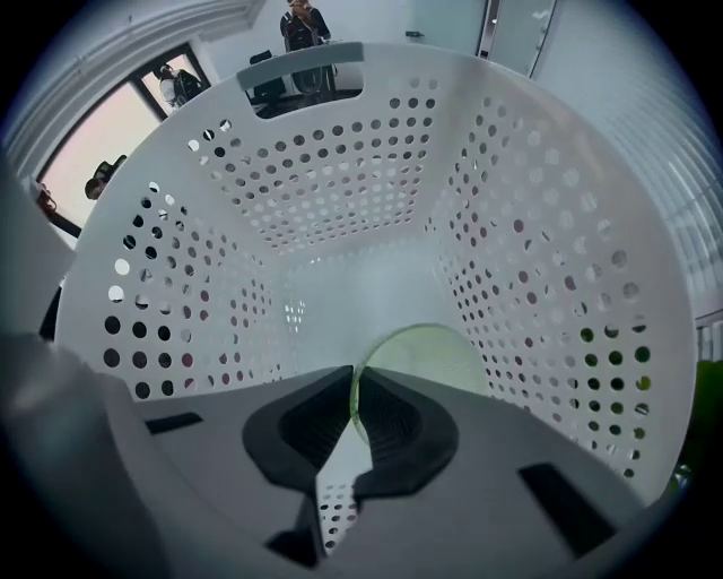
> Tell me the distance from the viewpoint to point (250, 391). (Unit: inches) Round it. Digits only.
3
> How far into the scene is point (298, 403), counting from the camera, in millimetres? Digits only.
68
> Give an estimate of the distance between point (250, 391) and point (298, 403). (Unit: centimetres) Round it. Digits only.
3
